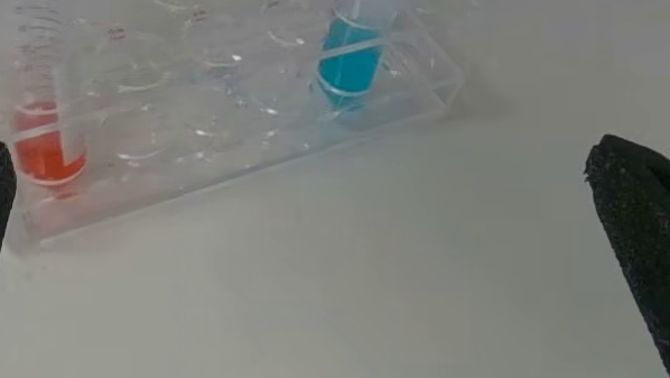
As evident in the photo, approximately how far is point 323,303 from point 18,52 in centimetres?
20.5

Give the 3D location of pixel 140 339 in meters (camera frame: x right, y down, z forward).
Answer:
(-0.081, 0.063, 0.294)

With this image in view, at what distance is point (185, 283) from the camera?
1.033ft

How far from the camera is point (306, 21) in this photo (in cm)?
43.1

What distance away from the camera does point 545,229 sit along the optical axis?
0.388 metres

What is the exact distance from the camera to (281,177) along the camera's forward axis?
0.363 metres

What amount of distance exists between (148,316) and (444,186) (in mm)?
171

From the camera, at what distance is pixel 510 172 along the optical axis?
0.406 m

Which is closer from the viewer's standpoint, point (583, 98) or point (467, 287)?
point (467, 287)

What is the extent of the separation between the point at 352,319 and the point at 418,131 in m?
0.127

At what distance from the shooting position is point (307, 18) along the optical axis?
433mm

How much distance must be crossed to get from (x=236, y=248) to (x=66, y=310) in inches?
3.20

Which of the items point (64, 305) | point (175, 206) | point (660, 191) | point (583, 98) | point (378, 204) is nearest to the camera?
point (660, 191)

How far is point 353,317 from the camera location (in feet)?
1.075

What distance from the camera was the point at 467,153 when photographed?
1.338ft

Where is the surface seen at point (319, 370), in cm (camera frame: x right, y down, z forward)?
(-0.7, 7.7, 30.8)

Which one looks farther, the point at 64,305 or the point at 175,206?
the point at 175,206

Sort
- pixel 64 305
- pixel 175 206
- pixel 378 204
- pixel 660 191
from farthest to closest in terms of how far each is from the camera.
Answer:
pixel 378 204 → pixel 175 206 → pixel 64 305 → pixel 660 191

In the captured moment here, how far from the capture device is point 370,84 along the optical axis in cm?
39.8

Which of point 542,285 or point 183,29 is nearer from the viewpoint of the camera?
point 542,285

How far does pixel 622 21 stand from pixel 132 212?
1.204ft

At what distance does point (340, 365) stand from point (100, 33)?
0.220 metres

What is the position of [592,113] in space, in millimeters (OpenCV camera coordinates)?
(152, -45, 453)
